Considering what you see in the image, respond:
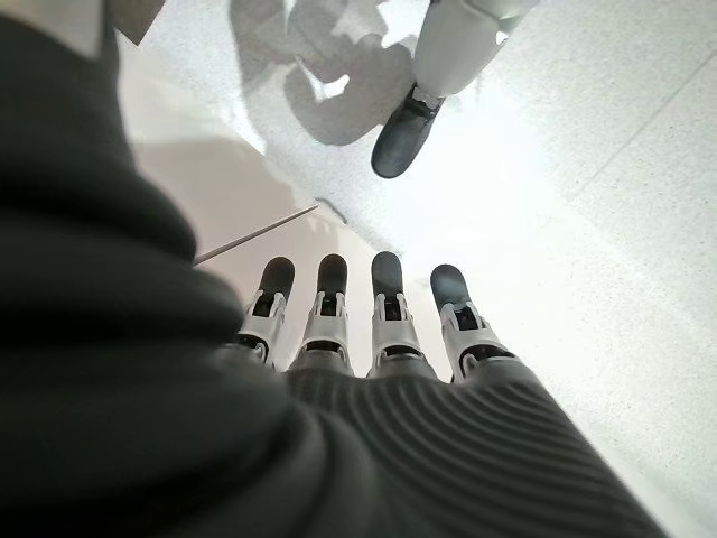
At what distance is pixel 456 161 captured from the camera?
0.509 metres

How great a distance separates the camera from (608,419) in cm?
55.5

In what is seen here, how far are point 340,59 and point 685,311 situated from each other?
2.183ft

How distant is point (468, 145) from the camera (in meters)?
0.501

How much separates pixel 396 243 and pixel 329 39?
31.8 centimetres

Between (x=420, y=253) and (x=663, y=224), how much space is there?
14.20 inches

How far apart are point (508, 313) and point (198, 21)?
0.662 meters

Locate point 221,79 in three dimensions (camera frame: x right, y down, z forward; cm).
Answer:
(-16.8, -29.7, 51.5)

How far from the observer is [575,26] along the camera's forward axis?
45.1 cm

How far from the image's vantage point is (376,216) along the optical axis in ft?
1.767

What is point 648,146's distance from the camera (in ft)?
1.559

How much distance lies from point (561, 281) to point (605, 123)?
0.775ft

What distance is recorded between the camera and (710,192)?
18.83 inches

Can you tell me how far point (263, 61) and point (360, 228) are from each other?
0.291 metres

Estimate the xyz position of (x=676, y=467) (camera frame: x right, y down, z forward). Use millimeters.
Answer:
(588, 334, 548)

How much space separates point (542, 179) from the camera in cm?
50.3

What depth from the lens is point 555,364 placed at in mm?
554

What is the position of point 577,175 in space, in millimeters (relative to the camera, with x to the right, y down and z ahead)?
(367, -143, 496)
